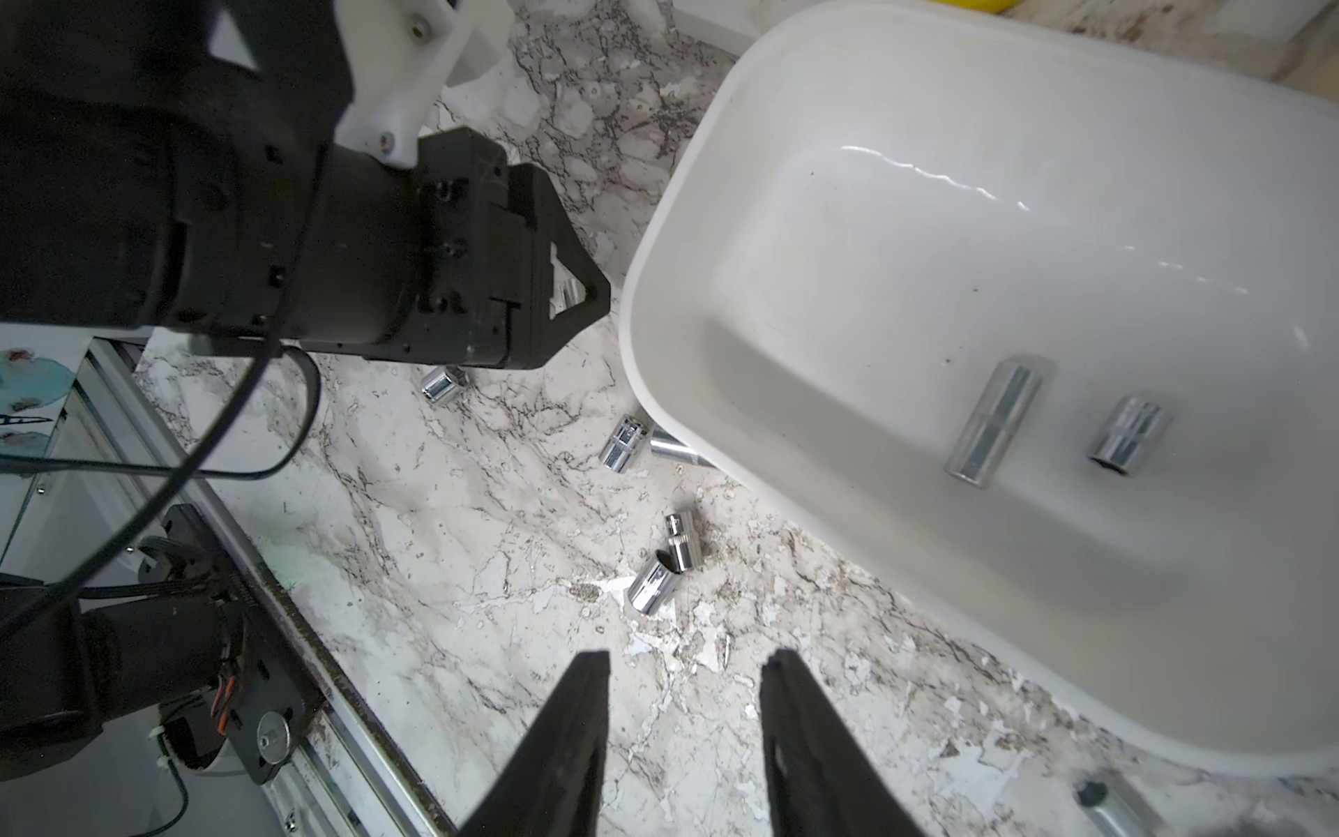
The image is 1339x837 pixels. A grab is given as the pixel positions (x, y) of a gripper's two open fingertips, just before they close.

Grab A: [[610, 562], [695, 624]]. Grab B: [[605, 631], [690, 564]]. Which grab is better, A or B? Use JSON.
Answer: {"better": "A", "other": "finger_hits_object"}

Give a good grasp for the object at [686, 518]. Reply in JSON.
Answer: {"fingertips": [[639, 536], [711, 594]]}

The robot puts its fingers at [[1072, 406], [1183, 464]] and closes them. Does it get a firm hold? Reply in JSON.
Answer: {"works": true}

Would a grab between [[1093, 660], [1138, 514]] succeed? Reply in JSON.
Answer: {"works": false, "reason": "misses"}

